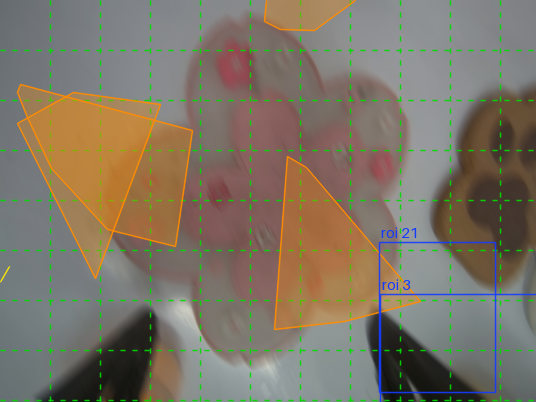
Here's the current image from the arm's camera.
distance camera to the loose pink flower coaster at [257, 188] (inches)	4.4
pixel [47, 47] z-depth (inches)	3.3
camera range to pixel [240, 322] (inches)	4.8
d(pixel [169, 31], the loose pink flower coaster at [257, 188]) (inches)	2.9
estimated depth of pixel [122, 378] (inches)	3.1
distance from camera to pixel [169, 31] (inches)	3.6
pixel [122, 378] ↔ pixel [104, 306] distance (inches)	1.4
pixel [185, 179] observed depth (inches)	4.1
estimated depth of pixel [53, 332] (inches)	3.9
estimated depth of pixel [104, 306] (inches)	4.0
